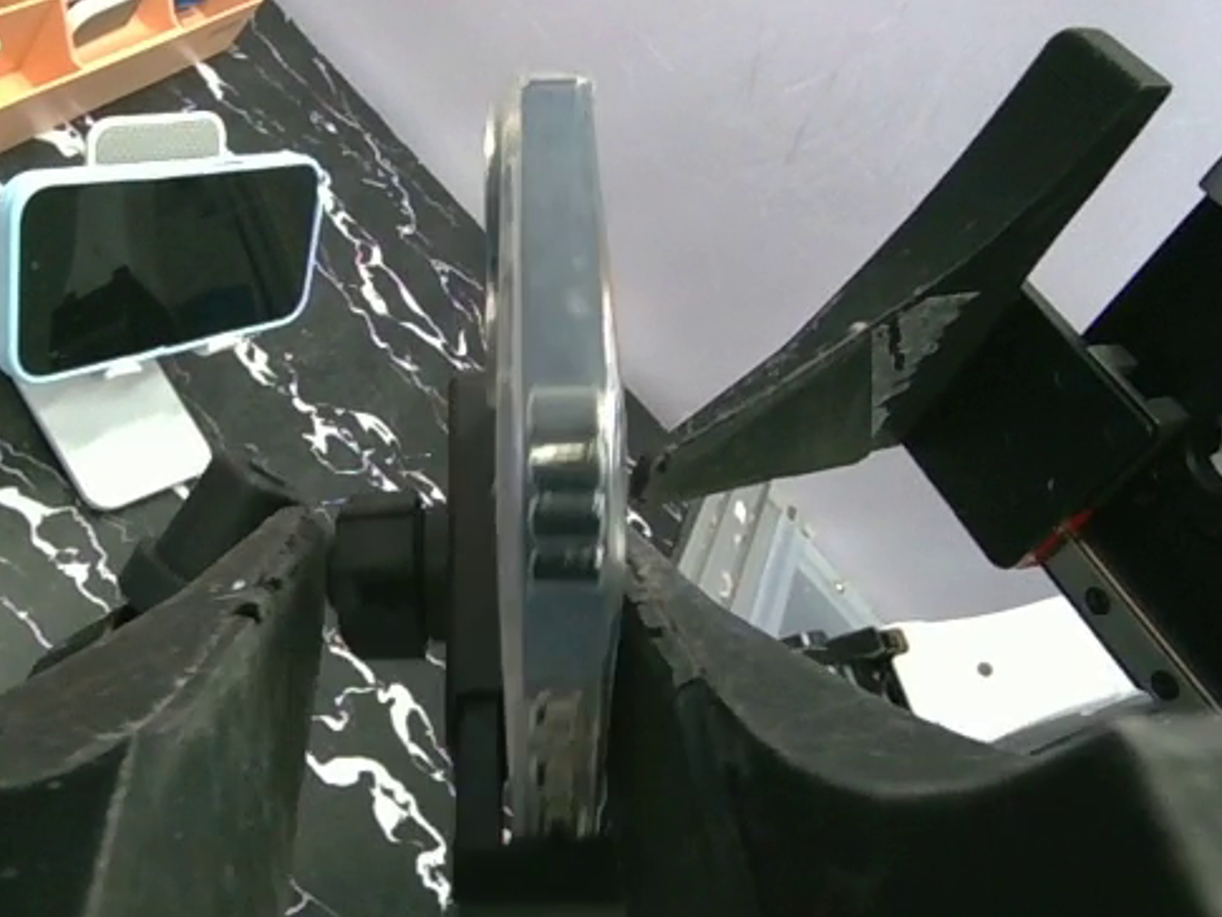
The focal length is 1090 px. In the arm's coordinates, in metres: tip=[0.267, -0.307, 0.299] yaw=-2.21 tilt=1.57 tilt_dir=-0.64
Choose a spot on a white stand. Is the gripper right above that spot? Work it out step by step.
White stand: pixel (119, 429)
Going straight down, the gripper lands at: (356, 595)
Error right in the picture ≈ 0.039 m, after correcting for the viewing angle (in raw pixels, the point is left of the landing spot)
Error up in the picture ≈ 0.207 m
Picture right, in the arm's axes = (cos(yaw), sin(yaw)) = (cos(-2.21), sin(-2.21)) = (-0.597, -0.803)
Picture up, in the arm's axes = (-sin(yaw), cos(yaw)) = (0.803, -0.597)
Move = error right × picture right + error up × picture up = 0.039 × (-0.597, -0.803) + 0.207 × (0.803, -0.597) = (0.143, -0.155) m
New position = tip + move = (0.267, -0.307) + (0.143, -0.155) = (0.410, -0.462) m
Distance to move = √(0.143² + (-0.155)²) = 0.211 m
Lined up (within 0.02 m)? 0.211 ≥ 0.02, so no
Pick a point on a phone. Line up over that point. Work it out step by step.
Phone: pixel (154, 253)
Going straight down, the gripper lands at: (356, 595)
Error right in the picture ≈ 0.008 m, after correcting for the viewing angle (in raw pixels, the point is left of the landing spot)
Error up in the picture ≈ 0.222 m
Picture right, in the arm's axes = (cos(yaw), sin(yaw)) = (cos(-2.21), sin(-2.21)) = (-0.597, -0.803)
Picture up, in the arm's axes = (-sin(yaw), cos(yaw)) = (0.803, -0.597)
Move = error right × picture right + error up × picture up = 0.008 × (-0.597, -0.803) + 0.222 × (0.803, -0.597) = (0.173, -0.139) m
New position = tip + move = (0.267, -0.307) + (0.173, -0.139) = (0.440, -0.446) m
Distance to move = √(0.173² + (-0.139)²) = 0.222 m
Lined up before the move (within 0.02 m)? 0.222 ≥ 0.02, so no
